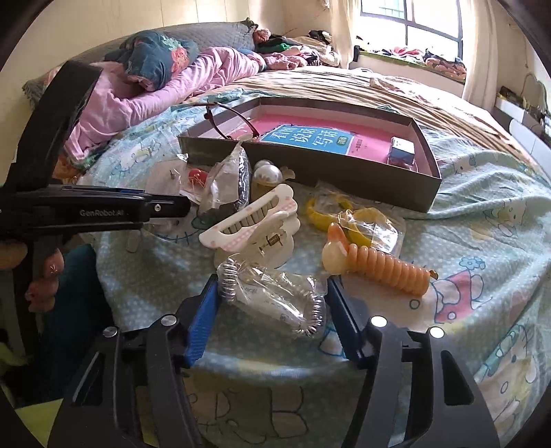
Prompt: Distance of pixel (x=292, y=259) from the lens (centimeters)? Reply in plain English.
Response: Pixel (x=292, y=259) has a depth from the camera of 14.0 cm.

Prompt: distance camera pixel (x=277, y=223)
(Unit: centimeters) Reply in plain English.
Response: The depth of pixel (x=277, y=223) is 13.5 cm.

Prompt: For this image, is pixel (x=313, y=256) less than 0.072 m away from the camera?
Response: no

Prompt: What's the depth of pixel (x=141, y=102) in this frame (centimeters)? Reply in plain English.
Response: The depth of pixel (x=141, y=102) is 47.1 cm.

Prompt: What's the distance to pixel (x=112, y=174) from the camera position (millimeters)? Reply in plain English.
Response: Pixel (x=112, y=174) sits 275 mm from the camera.

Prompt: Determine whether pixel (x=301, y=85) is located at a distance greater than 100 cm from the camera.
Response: no

